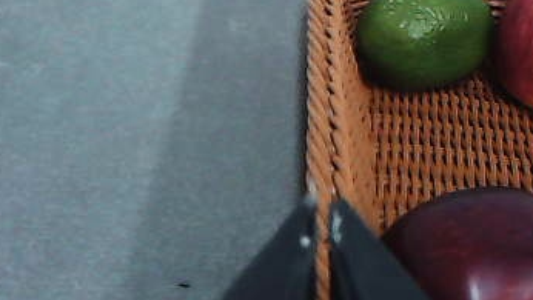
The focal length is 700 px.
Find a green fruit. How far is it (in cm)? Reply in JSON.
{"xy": [424, 31], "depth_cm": 33.7}
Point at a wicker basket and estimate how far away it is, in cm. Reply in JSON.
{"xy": [387, 151], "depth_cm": 32.3}
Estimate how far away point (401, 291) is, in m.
0.093
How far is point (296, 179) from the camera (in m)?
0.314
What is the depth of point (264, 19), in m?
0.435
